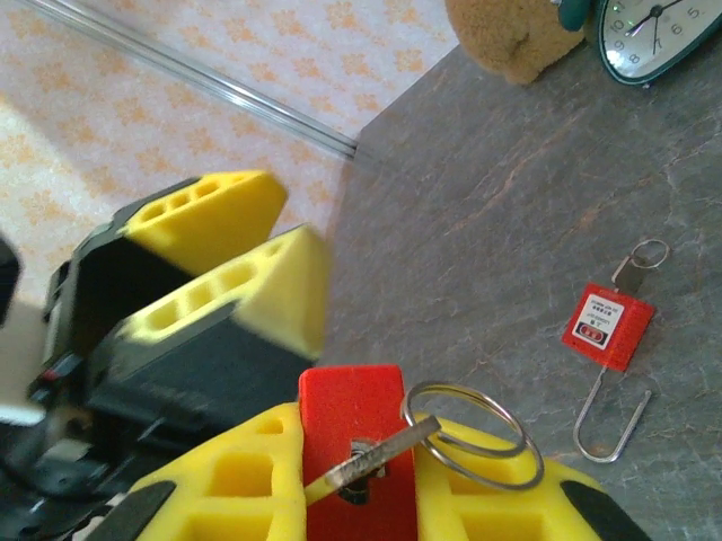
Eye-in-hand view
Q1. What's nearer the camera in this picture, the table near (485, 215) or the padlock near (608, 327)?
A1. Between the table near (485, 215) and the padlock near (608, 327), the one closer to the camera is the padlock.

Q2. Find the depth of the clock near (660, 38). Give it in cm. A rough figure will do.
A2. In camera coordinates, the clock near (660, 38) has a depth of 30 cm.

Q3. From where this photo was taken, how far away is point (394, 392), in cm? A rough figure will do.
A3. The estimated depth of point (394, 392) from the camera is 8 cm.

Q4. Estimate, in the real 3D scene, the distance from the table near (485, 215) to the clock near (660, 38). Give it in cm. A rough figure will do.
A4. From the table near (485, 215) to the clock near (660, 38) it is 20 cm.

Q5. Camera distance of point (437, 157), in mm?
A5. The distance from the camera to point (437, 157) is 583 mm.

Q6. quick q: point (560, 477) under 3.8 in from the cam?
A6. yes

